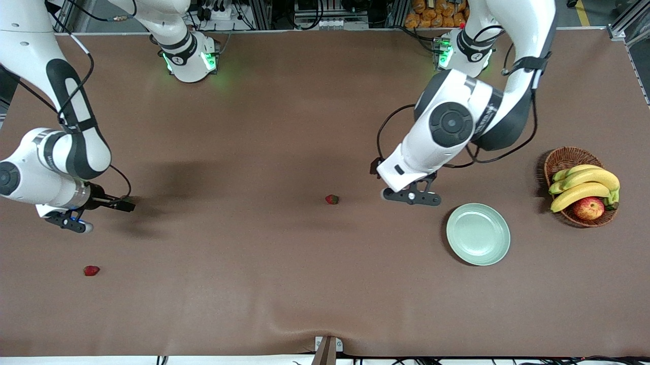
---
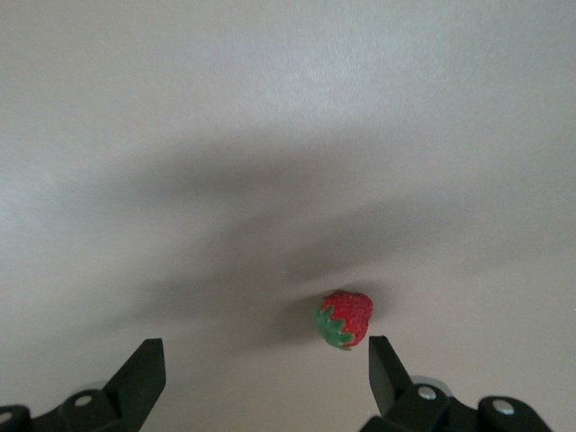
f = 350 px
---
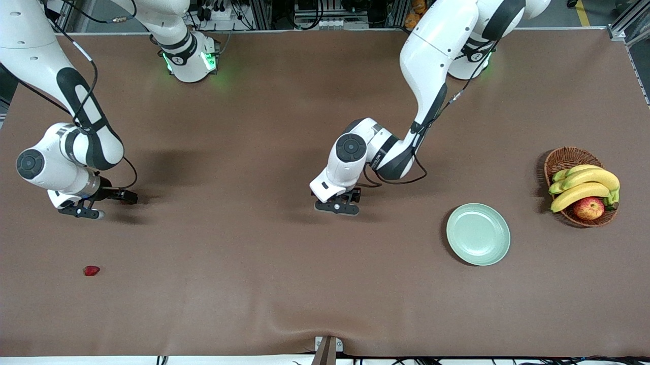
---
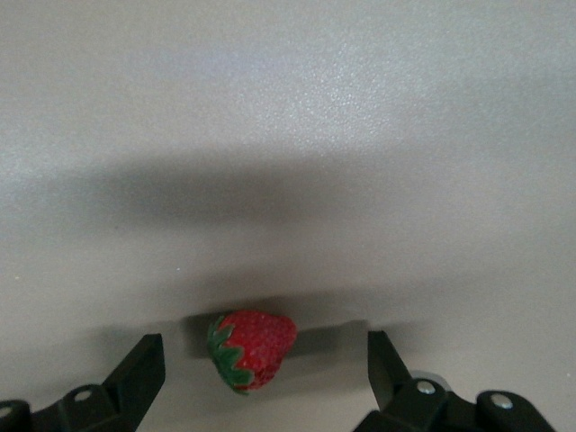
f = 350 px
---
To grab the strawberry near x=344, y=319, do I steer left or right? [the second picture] For the strawberry near x=344, y=319, it's right.
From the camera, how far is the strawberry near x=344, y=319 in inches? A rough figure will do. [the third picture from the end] 8 inches, roughly.
